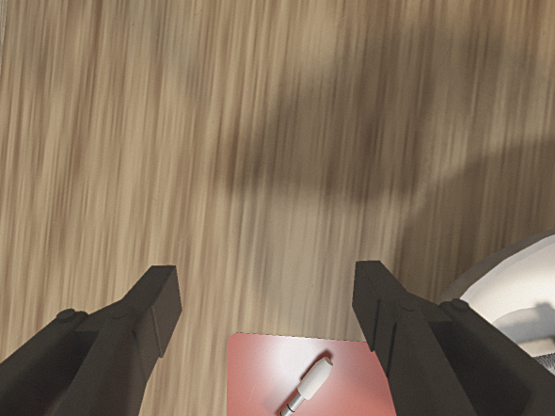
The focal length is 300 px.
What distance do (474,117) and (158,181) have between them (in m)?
0.209

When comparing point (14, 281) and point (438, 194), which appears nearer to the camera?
point (438, 194)

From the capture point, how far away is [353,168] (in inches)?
7.49

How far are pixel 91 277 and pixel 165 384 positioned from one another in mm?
93

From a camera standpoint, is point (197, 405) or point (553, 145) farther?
point (197, 405)

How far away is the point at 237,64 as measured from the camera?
0.201m

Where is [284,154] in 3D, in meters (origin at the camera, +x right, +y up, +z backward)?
(0.005, 0.035, -0.196)

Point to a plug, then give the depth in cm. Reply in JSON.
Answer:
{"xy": [305, 390], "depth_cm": 18.4}

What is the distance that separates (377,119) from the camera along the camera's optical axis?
0.188m

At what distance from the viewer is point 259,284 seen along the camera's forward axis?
0.653 feet

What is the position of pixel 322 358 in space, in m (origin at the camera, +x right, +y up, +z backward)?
(0.029, -0.097, -0.193)

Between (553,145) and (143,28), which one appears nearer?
(553,145)

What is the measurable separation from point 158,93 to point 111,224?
0.327 ft

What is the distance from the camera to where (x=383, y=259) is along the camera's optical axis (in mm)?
188

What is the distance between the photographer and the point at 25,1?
0.224m

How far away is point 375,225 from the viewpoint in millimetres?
188

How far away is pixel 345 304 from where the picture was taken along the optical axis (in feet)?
0.627

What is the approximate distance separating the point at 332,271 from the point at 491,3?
190mm
